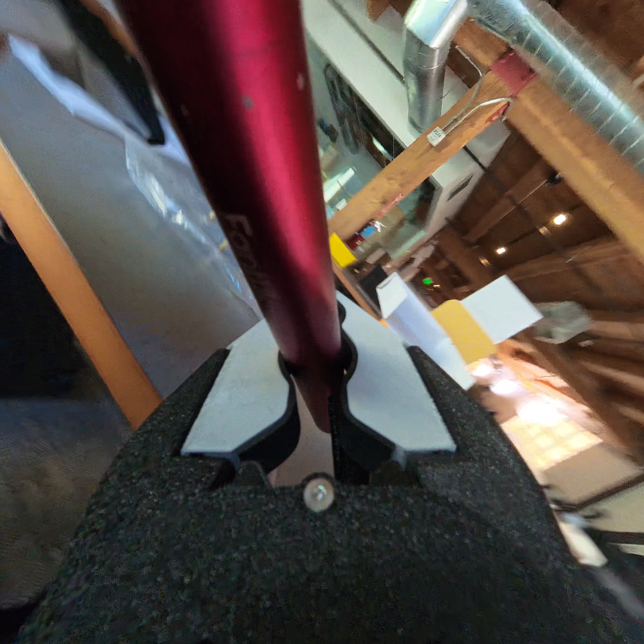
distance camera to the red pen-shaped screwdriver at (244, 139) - 3.6 centimetres
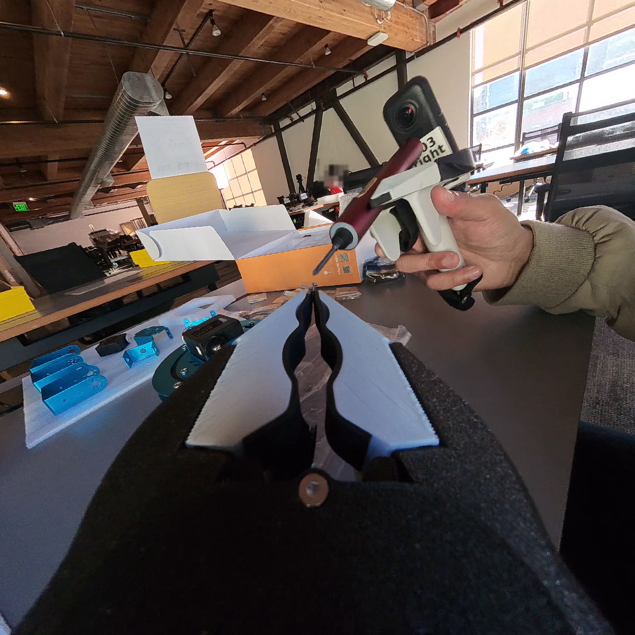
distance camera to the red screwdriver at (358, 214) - 17.4 centimetres
